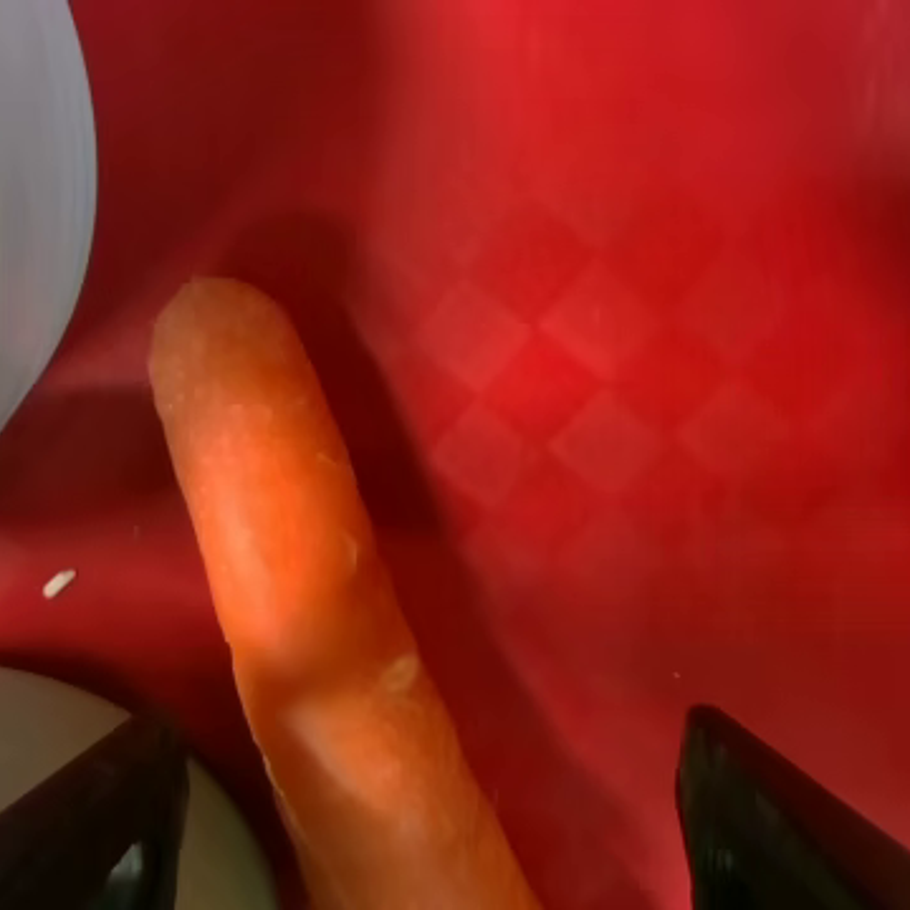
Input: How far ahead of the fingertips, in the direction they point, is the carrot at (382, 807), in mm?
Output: 6 millimetres.
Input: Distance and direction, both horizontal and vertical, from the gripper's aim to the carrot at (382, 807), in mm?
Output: 6 millimetres left, 17 millimetres down.
